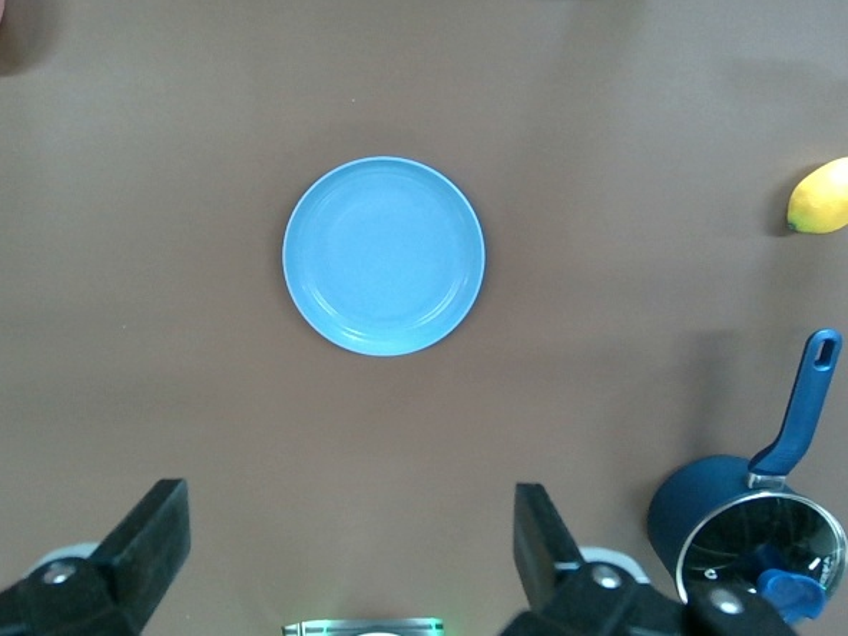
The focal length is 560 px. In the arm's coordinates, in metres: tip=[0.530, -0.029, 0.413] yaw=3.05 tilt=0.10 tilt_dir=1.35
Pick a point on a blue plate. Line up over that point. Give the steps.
Blue plate: pixel (383, 258)
Going straight down, the gripper lands at: (383, 268)
Gap right in the image: about 0.000 m
Gap up in the image: about 0.010 m
Image right, in the arm's axes = (cos(yaw), sin(yaw)) = (cos(3.05), sin(3.05)) = (-0.996, 0.091)
Image up, in the arm's axes = (-sin(yaw), cos(yaw)) = (-0.091, -0.996)
Move = gap right * image right + gap up * image up = 0.000 * (-0.996, 0.091) + 0.010 * (-0.091, -0.996) = (-0.001, -0.010) m
New position = tip + move = (0.530, -0.029) + (-0.001, -0.010) = (0.529, -0.039) m
Distance to move = sqrt((-0.001)^2 + (-0.010)^2) = 0.010 m
Lined up to begin with (within 0.02 m)? 0.010 < 0.02, so yes
